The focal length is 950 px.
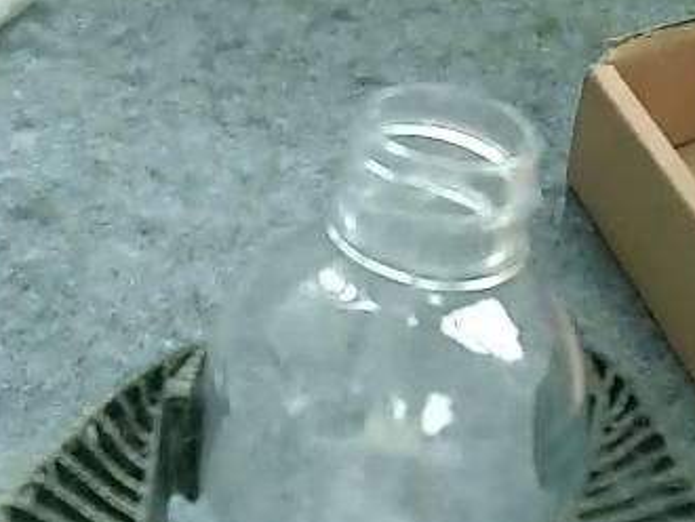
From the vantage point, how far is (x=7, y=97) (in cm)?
25.7

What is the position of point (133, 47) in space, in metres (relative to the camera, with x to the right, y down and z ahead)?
(-0.061, -0.061, 0.267)

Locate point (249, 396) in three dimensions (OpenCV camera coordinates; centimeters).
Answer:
(-1.2, 1.6, 11.7)

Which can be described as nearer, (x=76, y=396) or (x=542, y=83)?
(x=76, y=396)

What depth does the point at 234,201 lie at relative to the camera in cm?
23.7

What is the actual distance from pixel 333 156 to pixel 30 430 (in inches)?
3.84

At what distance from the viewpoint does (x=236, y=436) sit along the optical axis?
11.8cm

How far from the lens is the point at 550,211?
0.232 metres

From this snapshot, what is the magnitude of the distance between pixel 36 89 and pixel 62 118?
0.047ft

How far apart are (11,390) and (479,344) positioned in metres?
0.132

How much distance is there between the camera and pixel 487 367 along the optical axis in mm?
113

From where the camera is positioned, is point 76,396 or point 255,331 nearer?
point 255,331

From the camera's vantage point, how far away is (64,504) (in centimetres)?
9.4

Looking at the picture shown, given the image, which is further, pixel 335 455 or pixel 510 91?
pixel 510 91

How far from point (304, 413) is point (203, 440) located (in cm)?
1.4

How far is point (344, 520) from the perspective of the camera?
11.5 cm

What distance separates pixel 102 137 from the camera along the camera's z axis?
0.249 meters

